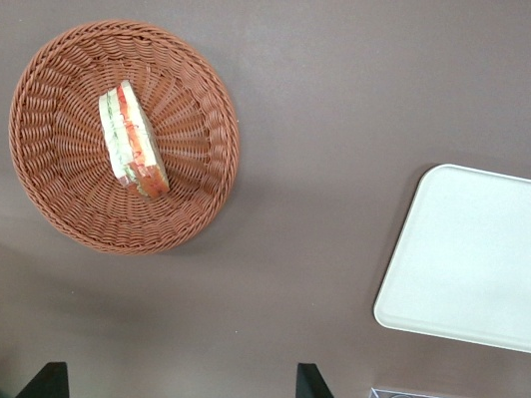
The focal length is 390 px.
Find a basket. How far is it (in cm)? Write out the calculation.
Pixel: (52, 199)
Endpoints: (124, 21), (124, 252)
Size in pixels = 252 - 21 = 231 px
Real size ≈ 28.7 cm
Depth = focal length * real size / size in pixels = 390 * 28.7 / 231 = 48.5 cm
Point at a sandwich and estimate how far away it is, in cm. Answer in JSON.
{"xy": [133, 139], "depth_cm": 44.3}
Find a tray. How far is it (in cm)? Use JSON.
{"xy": [471, 258], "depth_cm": 58.1}
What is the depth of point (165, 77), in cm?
50.2
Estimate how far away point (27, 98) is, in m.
0.481
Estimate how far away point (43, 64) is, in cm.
46.3
